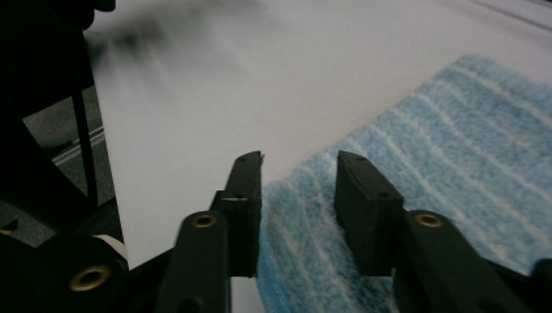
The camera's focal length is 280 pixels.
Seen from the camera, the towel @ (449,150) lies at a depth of 12 centimeters.
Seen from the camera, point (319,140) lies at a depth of 16 centimeters.
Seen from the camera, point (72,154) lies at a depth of 108 centimeters.
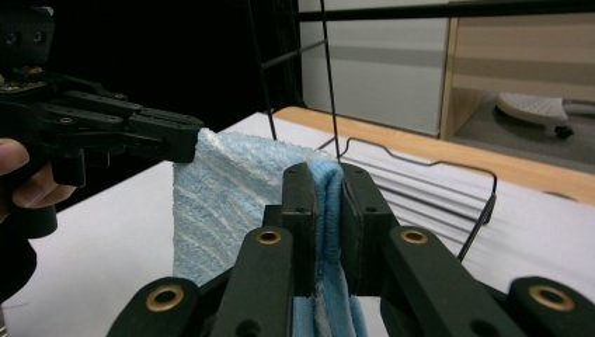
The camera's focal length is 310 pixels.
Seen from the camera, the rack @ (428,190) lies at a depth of 39 centimeters.
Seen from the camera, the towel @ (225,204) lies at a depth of 17 centimeters.
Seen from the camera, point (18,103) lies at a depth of 16 centimeters.
